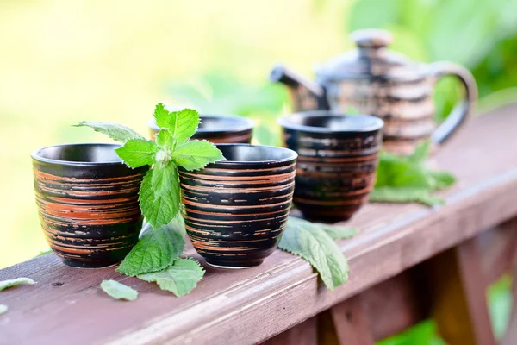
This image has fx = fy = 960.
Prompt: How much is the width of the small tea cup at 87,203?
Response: approx. 0.071 metres

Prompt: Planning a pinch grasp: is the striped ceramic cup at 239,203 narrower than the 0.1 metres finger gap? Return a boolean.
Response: true

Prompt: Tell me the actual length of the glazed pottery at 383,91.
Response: approx. 0.172 metres

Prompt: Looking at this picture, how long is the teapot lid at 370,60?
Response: approx. 0.090 metres

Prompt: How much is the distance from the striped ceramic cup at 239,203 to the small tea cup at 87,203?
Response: approx. 0.088 metres

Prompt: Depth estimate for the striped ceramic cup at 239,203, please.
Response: approx. 0.560 metres

